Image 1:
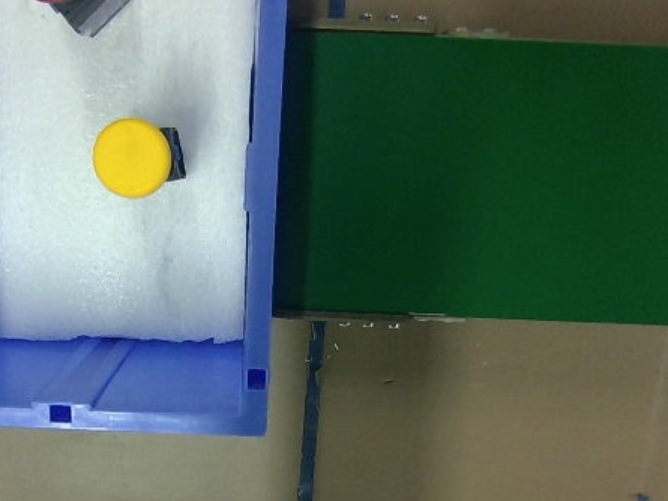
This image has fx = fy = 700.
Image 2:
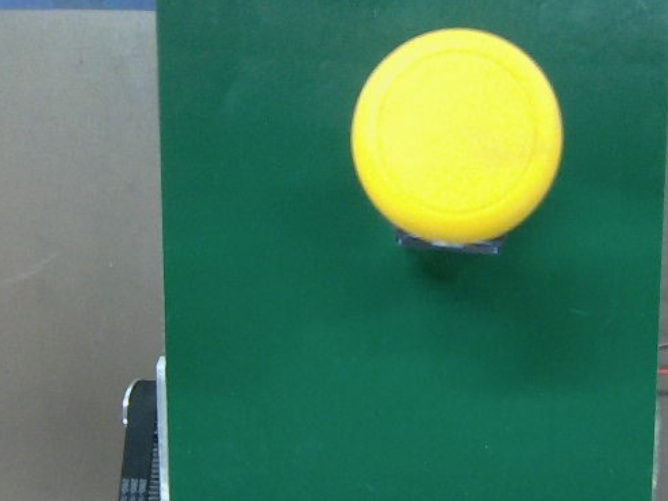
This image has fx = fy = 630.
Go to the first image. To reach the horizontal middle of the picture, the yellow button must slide right.
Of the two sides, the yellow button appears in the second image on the right.
